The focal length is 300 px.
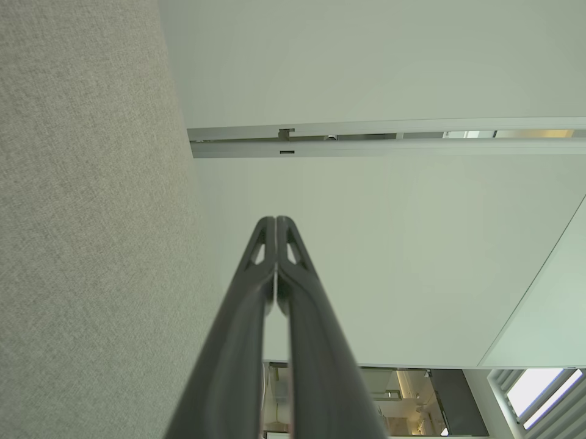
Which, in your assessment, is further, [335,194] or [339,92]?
[335,194]

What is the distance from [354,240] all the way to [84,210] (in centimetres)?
74.8

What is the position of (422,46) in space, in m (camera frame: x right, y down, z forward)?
(0.257, -0.345, 0.596)

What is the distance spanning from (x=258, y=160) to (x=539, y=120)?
25.07 inches

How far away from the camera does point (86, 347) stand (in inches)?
7.21

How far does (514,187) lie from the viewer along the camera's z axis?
2.503ft

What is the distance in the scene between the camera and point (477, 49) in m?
0.604

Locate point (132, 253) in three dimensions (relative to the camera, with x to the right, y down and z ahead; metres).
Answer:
(-0.131, 0.028, 0.233)

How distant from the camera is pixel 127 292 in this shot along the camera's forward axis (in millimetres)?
225

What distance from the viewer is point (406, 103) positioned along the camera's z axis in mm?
655

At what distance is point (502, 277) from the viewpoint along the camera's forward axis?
3.090 ft

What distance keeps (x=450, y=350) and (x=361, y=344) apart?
13.34 inches

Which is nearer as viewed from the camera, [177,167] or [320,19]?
[177,167]

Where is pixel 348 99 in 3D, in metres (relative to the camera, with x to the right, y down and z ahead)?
(0.117, -0.255, 0.632)

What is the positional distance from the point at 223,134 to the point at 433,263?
688 mm

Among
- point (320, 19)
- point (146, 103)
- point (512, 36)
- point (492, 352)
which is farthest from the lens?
point (492, 352)

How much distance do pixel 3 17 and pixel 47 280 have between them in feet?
0.450

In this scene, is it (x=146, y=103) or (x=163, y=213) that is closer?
(x=146, y=103)

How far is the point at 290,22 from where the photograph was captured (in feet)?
1.783

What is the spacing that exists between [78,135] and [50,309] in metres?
0.107

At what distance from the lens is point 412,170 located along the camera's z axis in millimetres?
735

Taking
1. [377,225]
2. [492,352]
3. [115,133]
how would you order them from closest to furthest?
[115,133]
[377,225]
[492,352]

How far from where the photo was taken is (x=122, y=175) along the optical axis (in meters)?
0.219
